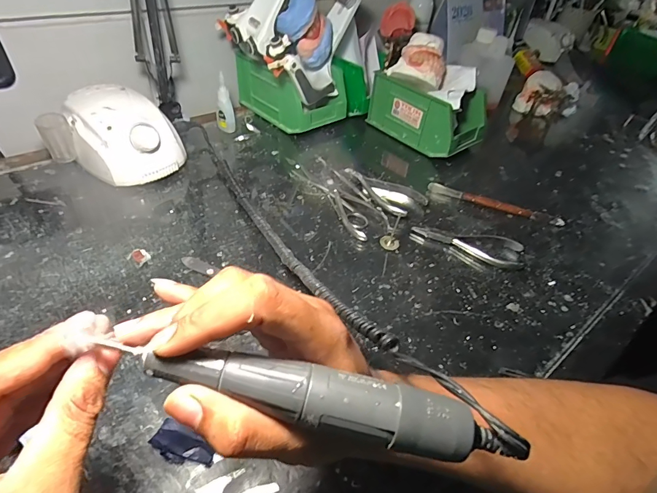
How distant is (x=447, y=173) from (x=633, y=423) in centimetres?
40.3

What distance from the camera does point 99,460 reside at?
0.837 feet

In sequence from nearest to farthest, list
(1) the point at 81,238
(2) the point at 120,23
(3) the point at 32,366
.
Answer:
(3) the point at 32,366 → (1) the point at 81,238 → (2) the point at 120,23

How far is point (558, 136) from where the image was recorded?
718 millimetres

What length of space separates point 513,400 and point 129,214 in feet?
1.371

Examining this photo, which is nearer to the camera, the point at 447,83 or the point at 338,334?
the point at 338,334

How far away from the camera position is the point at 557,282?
41.3 centimetres

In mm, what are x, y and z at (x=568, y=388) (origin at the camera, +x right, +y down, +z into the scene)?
(163, 97, 260)

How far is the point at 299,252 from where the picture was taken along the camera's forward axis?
1.374 feet

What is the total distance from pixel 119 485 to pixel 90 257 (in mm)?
226

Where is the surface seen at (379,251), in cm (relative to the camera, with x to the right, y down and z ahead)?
(5.7, 0.6, 43.1)

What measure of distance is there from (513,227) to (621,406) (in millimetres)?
272

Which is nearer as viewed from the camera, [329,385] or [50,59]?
[329,385]

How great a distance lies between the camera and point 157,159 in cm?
46.8

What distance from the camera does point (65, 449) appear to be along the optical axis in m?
0.150

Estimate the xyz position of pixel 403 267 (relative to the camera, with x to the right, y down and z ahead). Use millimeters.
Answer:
(82, 23, 416)

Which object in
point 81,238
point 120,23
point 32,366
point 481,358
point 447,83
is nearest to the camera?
point 32,366

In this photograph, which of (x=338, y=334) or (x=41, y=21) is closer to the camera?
(x=338, y=334)

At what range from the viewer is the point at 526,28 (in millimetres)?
1061

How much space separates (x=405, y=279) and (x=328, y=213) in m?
0.130

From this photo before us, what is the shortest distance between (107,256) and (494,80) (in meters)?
0.706

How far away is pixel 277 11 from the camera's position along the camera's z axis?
0.497 metres

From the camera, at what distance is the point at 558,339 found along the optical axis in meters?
0.365
